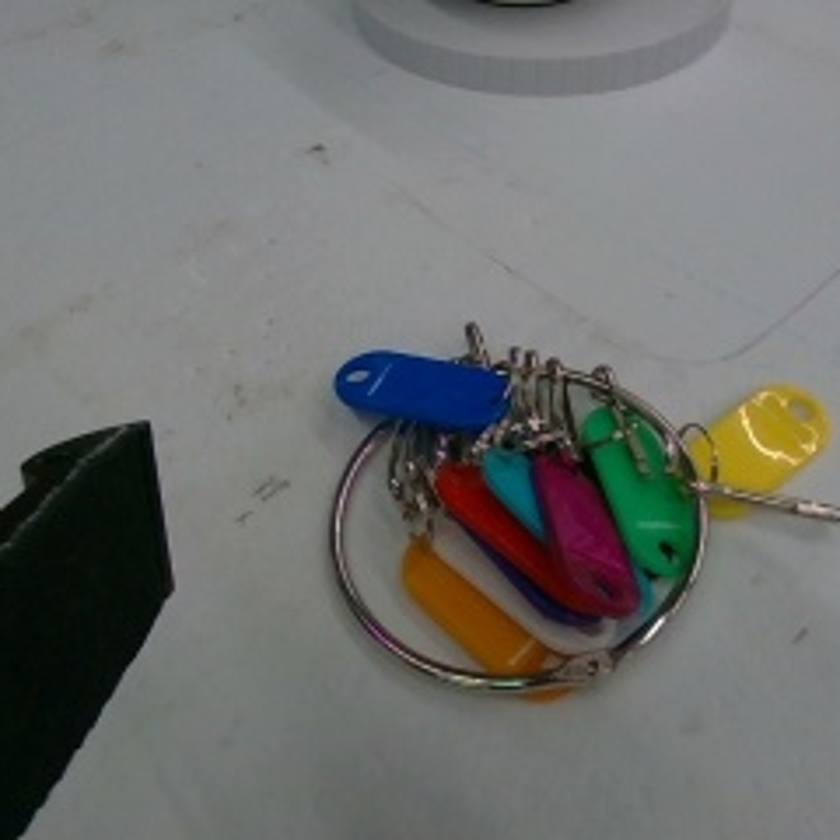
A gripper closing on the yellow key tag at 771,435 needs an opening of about 2cm.
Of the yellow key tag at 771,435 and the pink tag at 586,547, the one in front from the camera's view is the pink tag.
